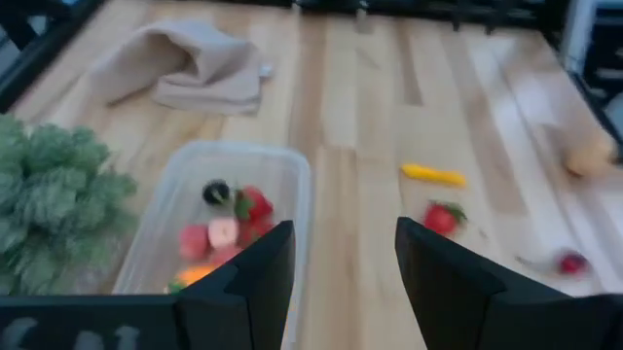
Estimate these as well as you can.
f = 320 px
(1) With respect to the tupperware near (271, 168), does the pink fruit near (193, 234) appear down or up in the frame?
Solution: Down
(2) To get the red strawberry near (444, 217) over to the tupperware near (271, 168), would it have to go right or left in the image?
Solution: Left
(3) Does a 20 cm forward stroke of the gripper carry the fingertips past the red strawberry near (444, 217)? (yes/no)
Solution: Yes
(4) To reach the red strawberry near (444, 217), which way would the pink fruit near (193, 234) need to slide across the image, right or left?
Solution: Right
